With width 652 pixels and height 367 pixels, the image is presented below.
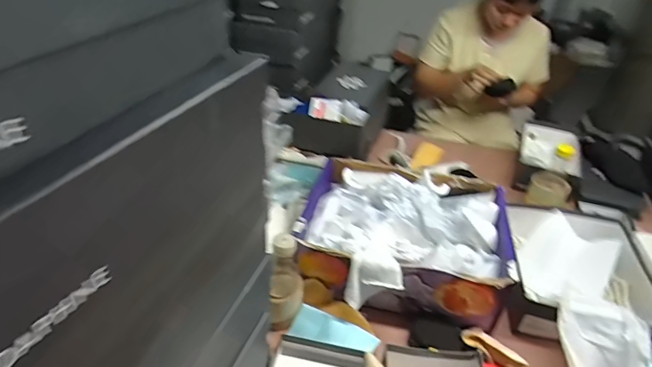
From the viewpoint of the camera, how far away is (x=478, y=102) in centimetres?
154.5

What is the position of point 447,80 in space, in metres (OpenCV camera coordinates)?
(0.439, -0.374, 1.587)

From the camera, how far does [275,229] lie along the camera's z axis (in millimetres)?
898

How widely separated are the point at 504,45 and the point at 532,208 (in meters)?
0.79

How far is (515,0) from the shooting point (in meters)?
1.30

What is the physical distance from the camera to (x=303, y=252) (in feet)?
2.64

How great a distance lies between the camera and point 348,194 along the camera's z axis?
3.159ft

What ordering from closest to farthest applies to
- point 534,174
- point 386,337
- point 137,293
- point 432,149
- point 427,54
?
point 137,293 → point 386,337 → point 534,174 → point 432,149 → point 427,54

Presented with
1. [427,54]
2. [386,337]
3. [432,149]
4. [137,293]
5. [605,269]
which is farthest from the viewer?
[427,54]

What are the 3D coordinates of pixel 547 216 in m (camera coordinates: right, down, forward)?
(0.502, 0.075, 0.996)

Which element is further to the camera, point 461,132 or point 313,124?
point 461,132

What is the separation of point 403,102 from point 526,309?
1933 mm

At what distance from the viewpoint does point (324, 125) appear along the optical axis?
42.74 inches

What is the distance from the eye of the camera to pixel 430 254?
0.84 metres

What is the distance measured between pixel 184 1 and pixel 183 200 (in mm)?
199

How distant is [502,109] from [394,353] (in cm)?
112.7

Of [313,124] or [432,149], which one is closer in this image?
[313,124]

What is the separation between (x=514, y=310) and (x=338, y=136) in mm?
551

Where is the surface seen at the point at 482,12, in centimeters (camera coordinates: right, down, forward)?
(47.7, -52.2, 133.4)

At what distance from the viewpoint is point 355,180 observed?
100.0 cm

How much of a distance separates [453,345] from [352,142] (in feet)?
1.73

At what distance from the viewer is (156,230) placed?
46.3 centimetres
